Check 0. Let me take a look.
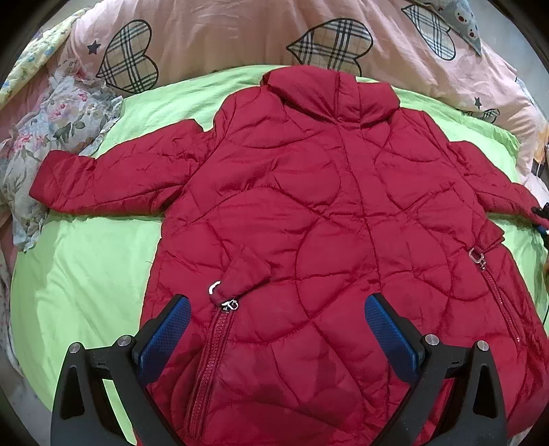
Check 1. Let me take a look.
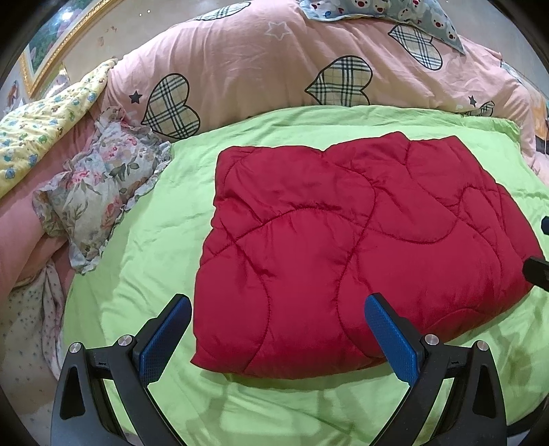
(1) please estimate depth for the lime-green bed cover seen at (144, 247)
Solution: 39 cm
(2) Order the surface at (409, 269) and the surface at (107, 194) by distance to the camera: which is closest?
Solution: The surface at (409, 269)
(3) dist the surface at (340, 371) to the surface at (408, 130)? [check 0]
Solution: 41 cm
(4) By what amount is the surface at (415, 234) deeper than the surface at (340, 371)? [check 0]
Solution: 7 cm
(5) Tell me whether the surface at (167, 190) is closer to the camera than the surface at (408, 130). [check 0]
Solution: Yes
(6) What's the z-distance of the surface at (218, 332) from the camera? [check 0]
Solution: 19 cm
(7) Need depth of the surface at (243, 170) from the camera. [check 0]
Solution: 26 cm
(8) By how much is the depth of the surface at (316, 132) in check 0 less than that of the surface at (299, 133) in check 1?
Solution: 16 cm
